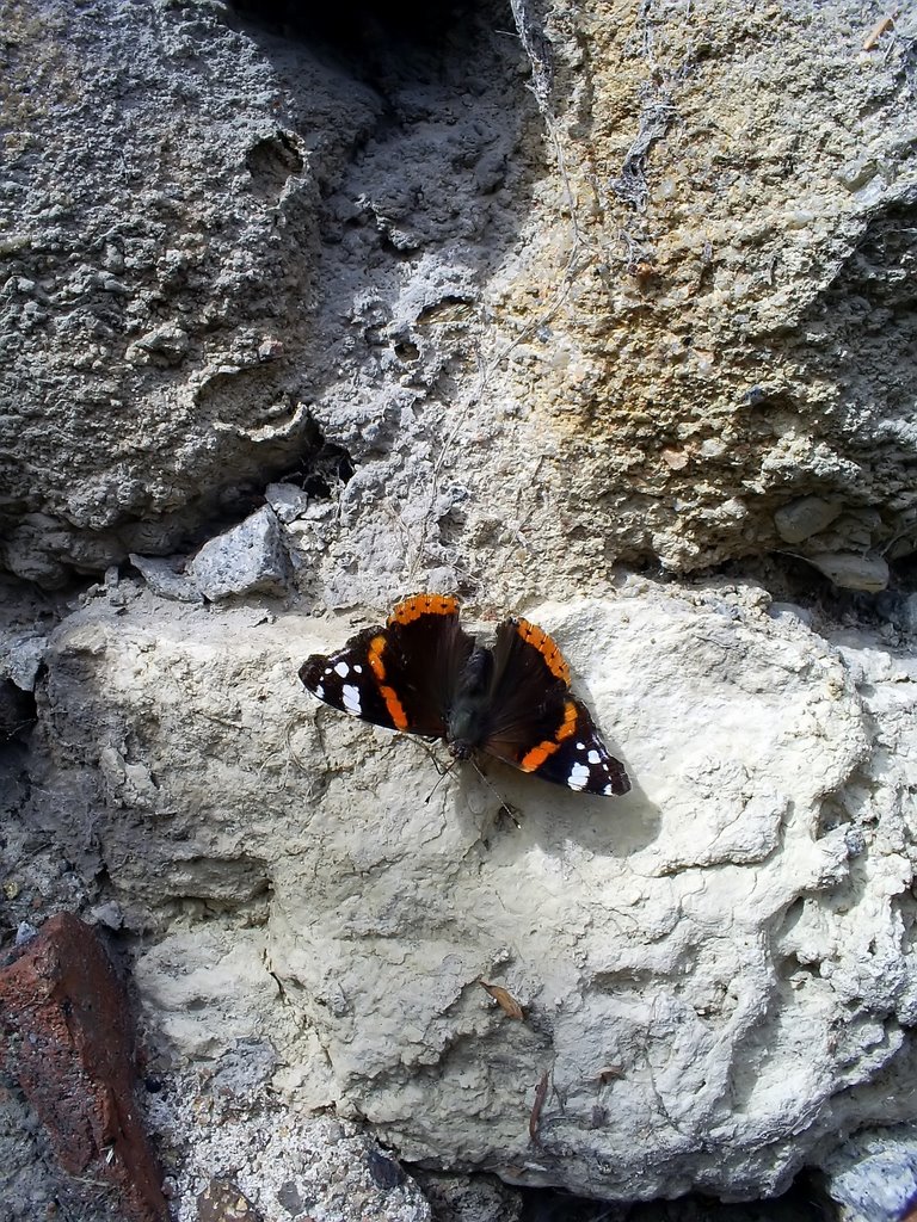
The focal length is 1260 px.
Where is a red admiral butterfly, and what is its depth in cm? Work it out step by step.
Position in the image: (471, 692)
Edges: (312, 655), (622, 765)
Apparent size = sqrt((622 - 312)**2 + (765 - 655)**2) = 329 px
Physical size ~ 5.7 cm
Distance from the camera = focal length * physical size / apparent size = 1260 * 5.7 / 329 = 21.8 cm
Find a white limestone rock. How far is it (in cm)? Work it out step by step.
Position in the image: (244, 560)
Edges: (194, 584), (283, 541)
Apparent size = sqrt((283 - 194)**2 + (584 - 541)**2) = 99 px
Physical size ~ 1.8 cm
Distance from the camera = focal length * physical size / apparent size = 1260 * 1.8 / 99 = 22.9 cm
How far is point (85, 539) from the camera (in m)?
0.230
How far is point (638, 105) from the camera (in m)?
0.208
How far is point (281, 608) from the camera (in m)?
0.229
